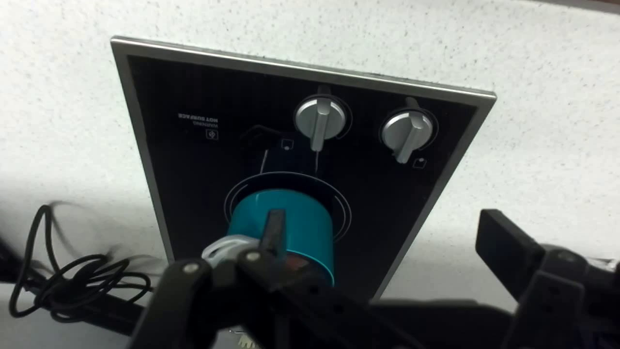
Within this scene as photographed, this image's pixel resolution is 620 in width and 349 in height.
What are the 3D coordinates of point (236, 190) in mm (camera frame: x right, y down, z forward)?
(-80, 17, 377)

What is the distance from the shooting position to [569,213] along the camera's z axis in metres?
0.378

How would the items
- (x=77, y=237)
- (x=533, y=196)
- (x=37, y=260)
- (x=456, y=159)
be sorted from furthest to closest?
(x=37, y=260) > (x=77, y=237) > (x=533, y=196) > (x=456, y=159)

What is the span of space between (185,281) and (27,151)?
1.221 feet

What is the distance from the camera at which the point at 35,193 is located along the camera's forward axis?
1.343 feet

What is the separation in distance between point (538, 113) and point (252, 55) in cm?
23.8

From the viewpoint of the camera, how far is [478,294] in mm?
512

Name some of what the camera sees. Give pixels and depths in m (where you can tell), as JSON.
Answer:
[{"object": "pot", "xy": [290, 215]}, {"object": "stove", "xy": [167, 160], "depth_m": 0.352}]

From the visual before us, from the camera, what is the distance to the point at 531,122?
300mm

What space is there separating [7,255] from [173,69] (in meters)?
0.423

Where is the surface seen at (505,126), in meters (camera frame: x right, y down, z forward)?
(0.167, -0.041, 0.305)

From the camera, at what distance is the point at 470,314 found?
0.301 ft

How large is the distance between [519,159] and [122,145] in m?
0.381

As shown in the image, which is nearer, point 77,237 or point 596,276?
point 596,276

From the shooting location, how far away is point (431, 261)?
1.500ft

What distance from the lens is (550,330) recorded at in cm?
7.6

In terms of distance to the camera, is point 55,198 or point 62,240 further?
point 62,240

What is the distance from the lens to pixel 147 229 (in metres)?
0.441
